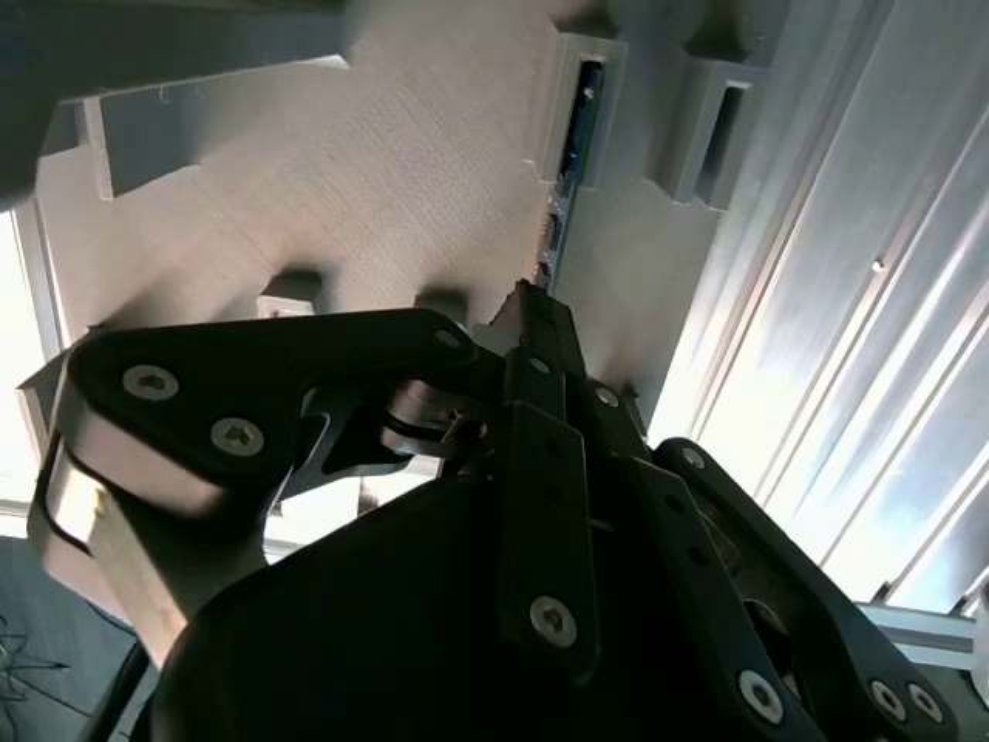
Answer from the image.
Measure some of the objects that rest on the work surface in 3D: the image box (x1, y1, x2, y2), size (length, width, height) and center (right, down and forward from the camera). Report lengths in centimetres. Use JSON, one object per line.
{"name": "gray plastic block", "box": [654, 54, 766, 210], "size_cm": [3.4, 1.6, 2.7], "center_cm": [5.5, -6.5, 16.3]}
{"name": "gray plastic block", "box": [525, 26, 627, 189], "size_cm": [3.5, 1.8, 2.6], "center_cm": [2.0, -7.0, 16.0]}

